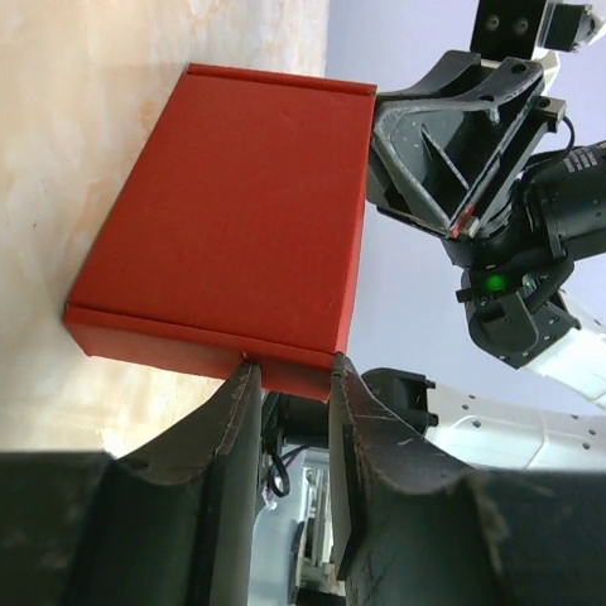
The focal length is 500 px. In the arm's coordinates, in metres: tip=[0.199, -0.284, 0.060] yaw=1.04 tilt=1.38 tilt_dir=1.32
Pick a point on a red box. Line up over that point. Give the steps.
Red box: at (221, 264)
Where the gripper would land: (112, 342)
Offset right in the image ≈ 0.009 m
Offset up in the image ≈ 0.028 m
Image right, in the arm's axes = (cos(yaw), sin(yaw)) = (cos(1.04), sin(1.04)) = (0.506, 0.862)
Image up, in the arm's axes = (-sin(yaw), cos(yaw)) = (-0.862, 0.506)
Move = offset right · image right + offset up · image up = 0.009 · (0.506, 0.862) + 0.028 · (-0.862, 0.506) = (-0.020, 0.022) m
Target = tip + move = (0.199, -0.284) + (-0.020, 0.022) = (0.179, -0.262) m
Length of the move = √((-0.020)² + 0.022²) = 0.030 m
Lined up already (within 0.02 m)? 0.030 ≥ 0.02, so no
